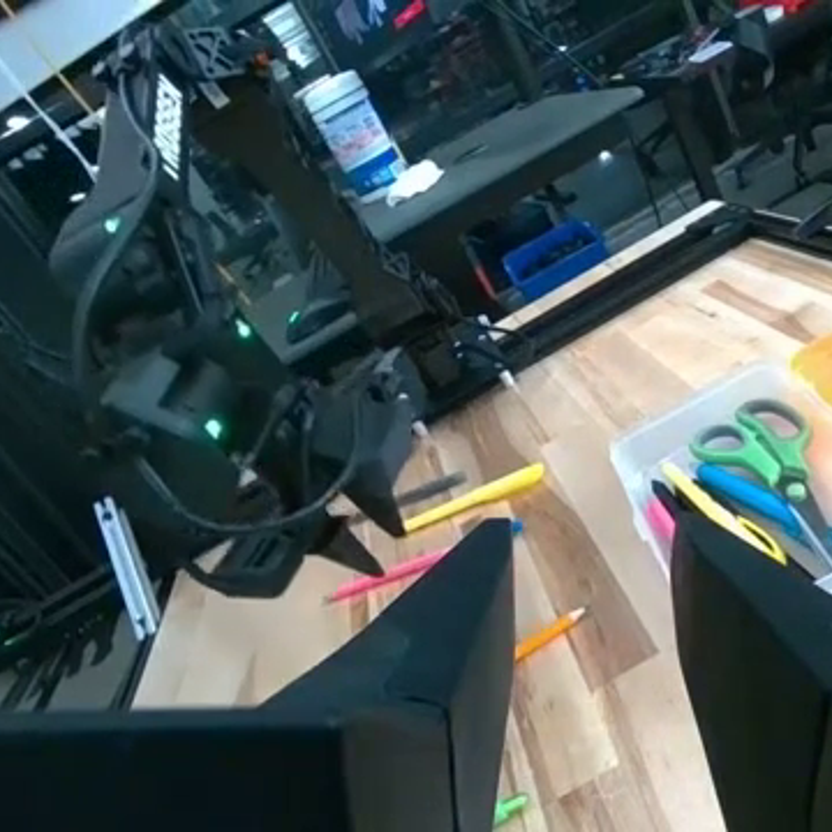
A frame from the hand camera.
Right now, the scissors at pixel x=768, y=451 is 38.6 centimeters from the gripper tips.
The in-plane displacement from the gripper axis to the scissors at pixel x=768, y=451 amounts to 14.5 centimeters to the right and 13.0 centimeters down.
